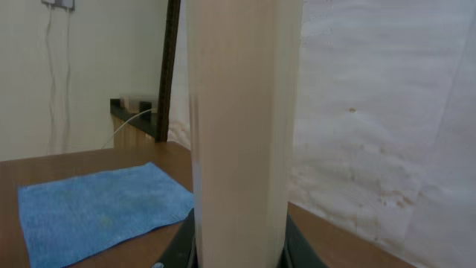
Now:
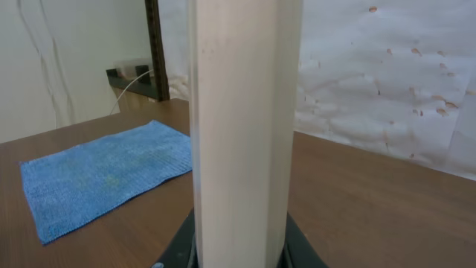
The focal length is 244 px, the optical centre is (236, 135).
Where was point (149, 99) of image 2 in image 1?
[147, 136]
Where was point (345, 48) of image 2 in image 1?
[328, 135]
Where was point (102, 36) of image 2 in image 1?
[114, 69]
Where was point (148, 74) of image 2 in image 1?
[150, 111]
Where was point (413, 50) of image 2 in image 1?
[380, 150]
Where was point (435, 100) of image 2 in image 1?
[395, 195]
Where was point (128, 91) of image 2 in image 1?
[128, 123]
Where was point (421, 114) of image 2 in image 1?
[384, 203]
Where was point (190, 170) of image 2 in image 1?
[179, 221]
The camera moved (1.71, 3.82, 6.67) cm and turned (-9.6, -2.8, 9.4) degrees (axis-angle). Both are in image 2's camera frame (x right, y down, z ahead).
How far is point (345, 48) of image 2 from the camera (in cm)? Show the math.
Match in image 1: (328, 135)
Lens distortion: small
Without the rotation = (328, 135) rotated by (9.6, 2.8, -9.4) degrees = (339, 77)
Shift in y = 77 - 48 = 29 px
Pixels from centre = 77 - 135 = -58 px
Depth = (focal length · move down - pixels from centre · move ahead) / shift = (244 · 3.82 - (-58) · 6.67) / 29 = (932.08 - (-386.86)) / 29 = 1318.94 / 29 = 45.5 cm
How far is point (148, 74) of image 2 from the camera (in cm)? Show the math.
Match in image 1: (150, 111)
Lens distortion: small
Without the rotation = (150, 111) rotated by (9.6, 2.8, -9.4) degrees = (155, 83)
Shift in y = 83 - 74 = 9 px, too small to triangulate
Estimated depth ≈ 131.5 cm
